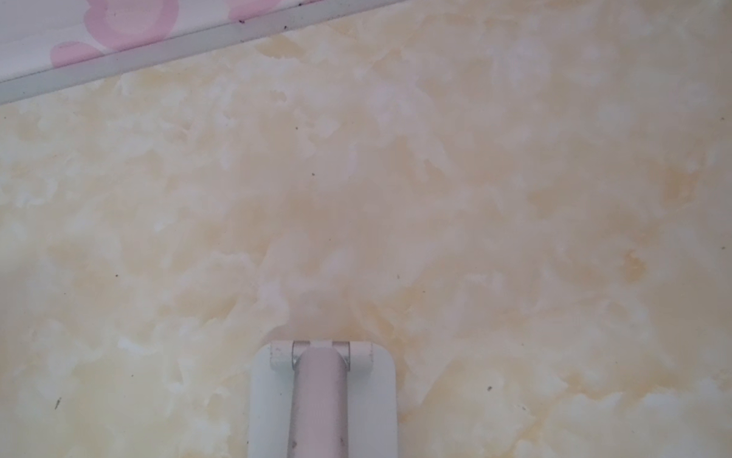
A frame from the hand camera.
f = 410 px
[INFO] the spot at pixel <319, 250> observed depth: 0.209 metres
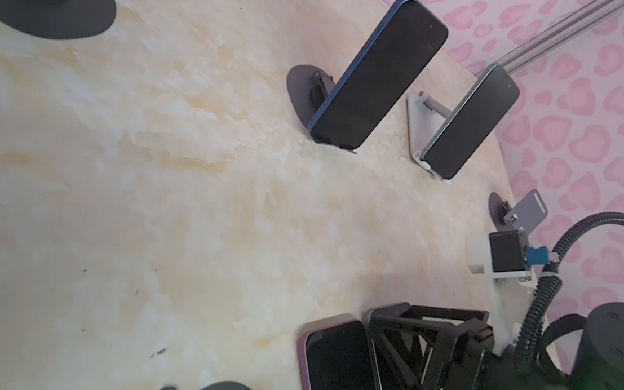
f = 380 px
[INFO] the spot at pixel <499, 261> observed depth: 0.290 metres
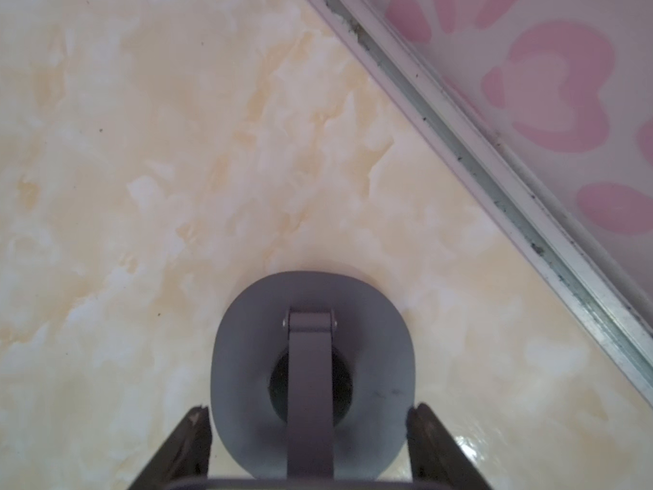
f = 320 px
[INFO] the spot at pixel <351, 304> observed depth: 0.133 metres
